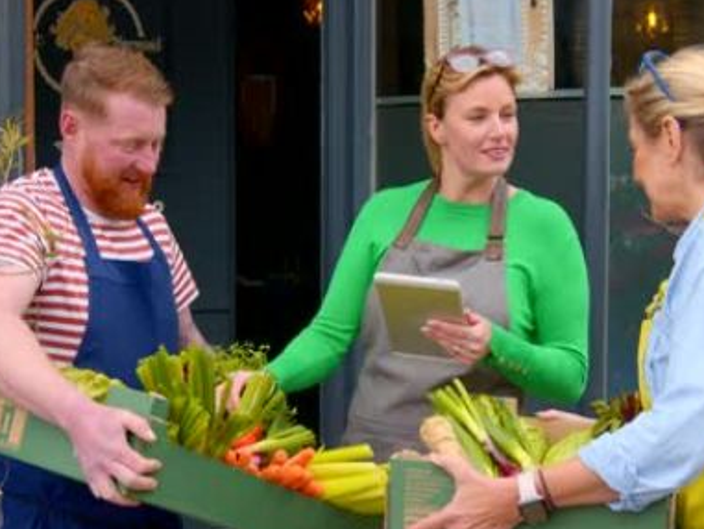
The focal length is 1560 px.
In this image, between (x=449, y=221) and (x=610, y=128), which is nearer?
(x=449, y=221)

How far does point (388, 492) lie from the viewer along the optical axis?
8.15 feet

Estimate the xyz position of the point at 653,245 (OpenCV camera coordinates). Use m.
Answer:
(0.98, -0.06, 5.12)

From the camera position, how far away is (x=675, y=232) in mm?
4969

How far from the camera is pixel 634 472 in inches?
88.1

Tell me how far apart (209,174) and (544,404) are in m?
1.95

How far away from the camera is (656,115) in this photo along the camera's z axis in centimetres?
238

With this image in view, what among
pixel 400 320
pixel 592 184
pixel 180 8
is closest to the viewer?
pixel 400 320

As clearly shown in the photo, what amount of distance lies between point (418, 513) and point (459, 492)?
0.09 m

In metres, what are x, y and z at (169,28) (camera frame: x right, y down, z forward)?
(-0.71, -0.92, 6.08)

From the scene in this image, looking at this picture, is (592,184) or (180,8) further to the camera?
(180,8)

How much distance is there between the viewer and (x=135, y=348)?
282 centimetres

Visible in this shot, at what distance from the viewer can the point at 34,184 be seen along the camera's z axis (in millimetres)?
2772

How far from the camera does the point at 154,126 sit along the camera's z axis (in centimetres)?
276

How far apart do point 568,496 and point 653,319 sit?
34 centimetres

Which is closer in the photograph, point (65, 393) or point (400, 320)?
point (65, 393)

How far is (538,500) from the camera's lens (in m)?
2.35

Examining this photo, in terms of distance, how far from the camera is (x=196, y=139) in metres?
6.11

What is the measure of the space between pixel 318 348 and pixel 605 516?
1132mm

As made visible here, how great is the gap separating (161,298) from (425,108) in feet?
2.53

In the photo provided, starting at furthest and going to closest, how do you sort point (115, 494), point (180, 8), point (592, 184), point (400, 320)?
1. point (180, 8)
2. point (592, 184)
3. point (400, 320)
4. point (115, 494)

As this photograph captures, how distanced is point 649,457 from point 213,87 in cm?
415

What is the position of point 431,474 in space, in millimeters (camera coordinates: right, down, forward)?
(124, 328, 2439)
